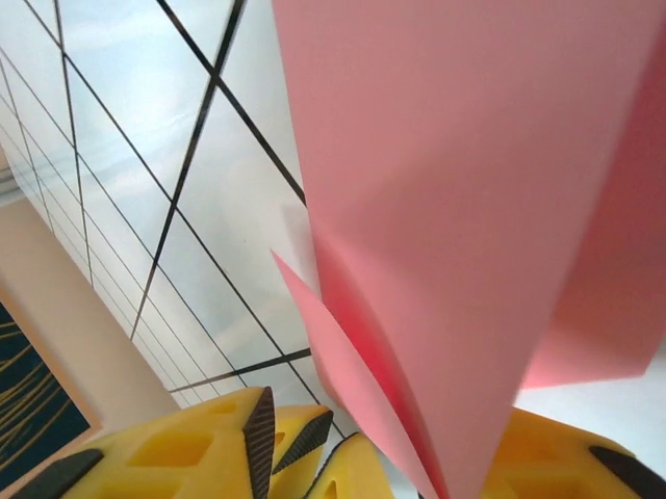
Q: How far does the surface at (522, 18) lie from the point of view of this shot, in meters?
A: Approx. 0.066 m
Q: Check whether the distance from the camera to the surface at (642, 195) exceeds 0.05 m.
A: Yep
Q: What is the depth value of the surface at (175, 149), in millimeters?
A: Approx. 180 mm
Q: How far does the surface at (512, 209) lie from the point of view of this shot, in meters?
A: Approx. 0.081 m
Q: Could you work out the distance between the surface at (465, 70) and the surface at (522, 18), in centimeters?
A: Approx. 1.2 cm
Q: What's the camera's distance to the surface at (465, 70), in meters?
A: Approx. 0.076 m
